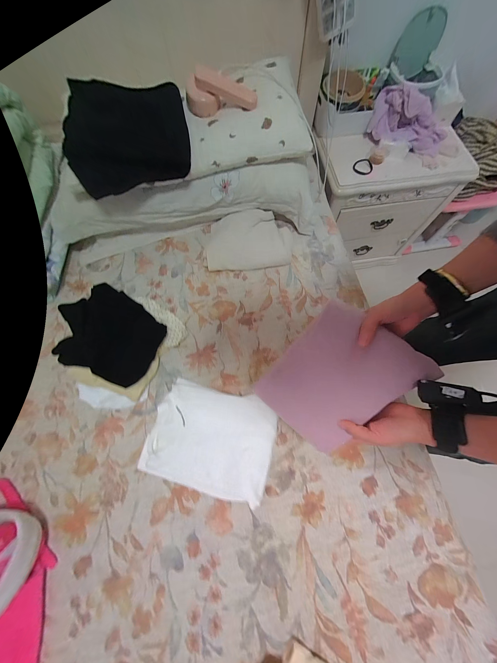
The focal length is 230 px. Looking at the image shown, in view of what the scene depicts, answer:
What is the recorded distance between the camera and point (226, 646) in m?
0.414

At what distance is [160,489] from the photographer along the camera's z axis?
49.6 centimetres

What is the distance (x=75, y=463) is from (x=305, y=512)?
521 millimetres

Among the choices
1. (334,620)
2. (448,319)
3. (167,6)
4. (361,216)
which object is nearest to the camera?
(448,319)

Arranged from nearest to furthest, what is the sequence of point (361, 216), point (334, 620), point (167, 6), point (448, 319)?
1. point (448, 319)
2. point (334, 620)
3. point (167, 6)
4. point (361, 216)

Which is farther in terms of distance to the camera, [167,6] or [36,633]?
[167,6]

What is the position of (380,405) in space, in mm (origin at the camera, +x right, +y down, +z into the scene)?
(224, 125, 386)

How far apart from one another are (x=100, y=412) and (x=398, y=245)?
1398mm

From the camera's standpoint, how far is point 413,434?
0.345m

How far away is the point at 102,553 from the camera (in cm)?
46.4

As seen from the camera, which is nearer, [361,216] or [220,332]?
[220,332]

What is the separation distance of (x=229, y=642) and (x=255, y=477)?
0.902 feet

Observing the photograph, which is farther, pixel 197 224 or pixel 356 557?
pixel 197 224

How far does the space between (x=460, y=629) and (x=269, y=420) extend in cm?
48.7

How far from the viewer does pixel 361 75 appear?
864 millimetres

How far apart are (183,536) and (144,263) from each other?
691mm

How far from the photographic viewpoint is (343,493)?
0.486 meters

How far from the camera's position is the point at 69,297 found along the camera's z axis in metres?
0.658

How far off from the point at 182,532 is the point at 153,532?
0.059m

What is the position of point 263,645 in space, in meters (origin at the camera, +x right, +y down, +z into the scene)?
(0.026, 0.564, 0.411)

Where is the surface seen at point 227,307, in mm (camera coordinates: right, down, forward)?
(-59, -67, 636)

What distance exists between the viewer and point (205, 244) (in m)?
0.689

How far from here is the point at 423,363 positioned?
14.57 inches
